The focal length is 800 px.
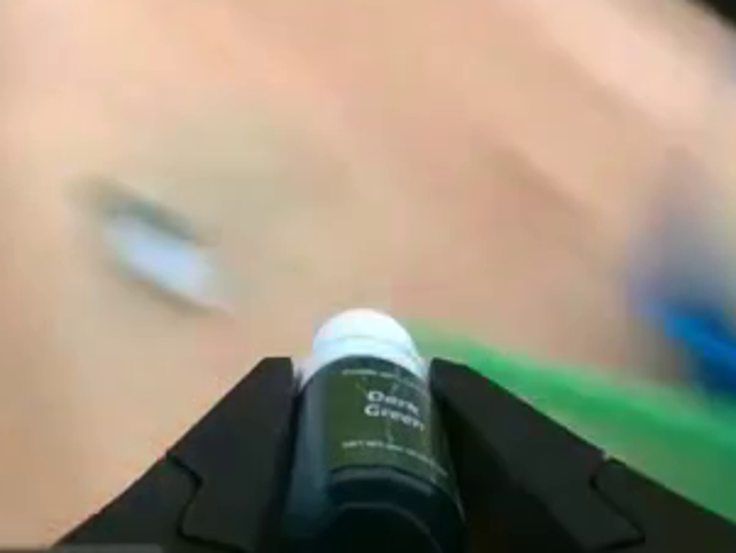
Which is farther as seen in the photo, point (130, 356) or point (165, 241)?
point (165, 241)

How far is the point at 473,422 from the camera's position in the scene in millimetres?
85

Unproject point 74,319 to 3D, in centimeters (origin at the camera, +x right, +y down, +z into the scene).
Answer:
(-10.3, 1.5, 26.7)

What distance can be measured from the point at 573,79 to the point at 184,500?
0.296 metres

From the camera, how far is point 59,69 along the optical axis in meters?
0.347

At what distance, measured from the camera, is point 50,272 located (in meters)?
0.279

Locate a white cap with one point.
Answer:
(365,338)

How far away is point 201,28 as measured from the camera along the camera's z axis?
359mm

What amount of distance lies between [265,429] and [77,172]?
0.259 meters

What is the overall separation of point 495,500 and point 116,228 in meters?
0.242

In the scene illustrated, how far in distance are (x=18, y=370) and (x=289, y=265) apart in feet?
0.327

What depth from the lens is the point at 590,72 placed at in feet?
1.079

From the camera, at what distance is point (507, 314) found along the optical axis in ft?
0.863

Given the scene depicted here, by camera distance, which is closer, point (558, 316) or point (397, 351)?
point (397, 351)

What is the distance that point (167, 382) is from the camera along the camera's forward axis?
0.252m

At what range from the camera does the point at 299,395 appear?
0.094m

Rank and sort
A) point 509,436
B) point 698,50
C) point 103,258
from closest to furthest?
point 509,436, point 103,258, point 698,50

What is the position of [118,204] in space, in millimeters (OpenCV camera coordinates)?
(-98, -28, 298)
